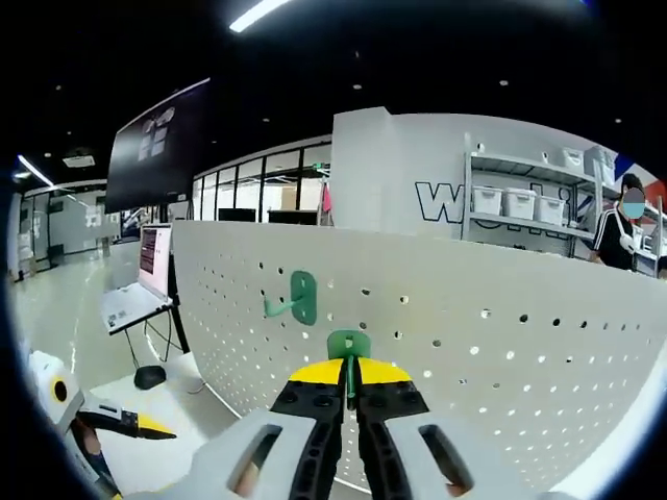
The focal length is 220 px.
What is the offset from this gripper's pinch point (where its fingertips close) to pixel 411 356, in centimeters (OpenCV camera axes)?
(3.3, 1.3, 0.5)

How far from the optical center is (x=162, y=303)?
0.496m

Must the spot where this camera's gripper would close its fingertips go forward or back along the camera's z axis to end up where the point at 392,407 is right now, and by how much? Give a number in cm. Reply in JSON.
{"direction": "back", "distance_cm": 6.5}

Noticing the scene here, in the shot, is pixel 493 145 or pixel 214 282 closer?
pixel 214 282

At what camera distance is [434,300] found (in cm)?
12.2

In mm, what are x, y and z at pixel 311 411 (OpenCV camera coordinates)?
(-11, 51, 58)

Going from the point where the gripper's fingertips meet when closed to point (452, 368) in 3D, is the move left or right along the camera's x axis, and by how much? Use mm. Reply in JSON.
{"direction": "right", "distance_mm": 59}

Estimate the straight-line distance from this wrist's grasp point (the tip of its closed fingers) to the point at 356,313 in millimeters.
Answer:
26

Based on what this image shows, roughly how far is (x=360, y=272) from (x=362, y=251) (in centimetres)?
1.4

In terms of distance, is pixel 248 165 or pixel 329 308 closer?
pixel 329 308

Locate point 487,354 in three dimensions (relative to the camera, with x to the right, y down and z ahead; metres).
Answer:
(0.089, 0.062, 0.108)

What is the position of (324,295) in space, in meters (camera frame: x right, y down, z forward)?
(-0.016, 0.029, 0.159)

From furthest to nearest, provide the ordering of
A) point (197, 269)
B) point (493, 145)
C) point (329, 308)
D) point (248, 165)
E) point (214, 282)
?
point (248, 165)
point (493, 145)
point (197, 269)
point (214, 282)
point (329, 308)

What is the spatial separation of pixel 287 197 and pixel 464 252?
4056 millimetres

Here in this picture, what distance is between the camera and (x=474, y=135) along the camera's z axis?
6.446ft

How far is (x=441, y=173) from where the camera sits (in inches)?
88.79

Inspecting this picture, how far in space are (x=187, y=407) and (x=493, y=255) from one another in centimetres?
55.6

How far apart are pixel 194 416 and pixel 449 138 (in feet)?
9.659

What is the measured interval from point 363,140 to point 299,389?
286.4cm

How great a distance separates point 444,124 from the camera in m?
2.116

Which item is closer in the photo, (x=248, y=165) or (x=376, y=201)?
(x=376, y=201)

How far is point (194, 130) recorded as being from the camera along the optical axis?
2.714m

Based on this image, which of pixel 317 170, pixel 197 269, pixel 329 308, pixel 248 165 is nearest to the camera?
pixel 329 308

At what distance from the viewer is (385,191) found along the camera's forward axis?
2508mm

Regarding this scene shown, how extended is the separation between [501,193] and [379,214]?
1415 millimetres

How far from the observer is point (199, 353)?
13.43 inches

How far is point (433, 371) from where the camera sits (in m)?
0.126
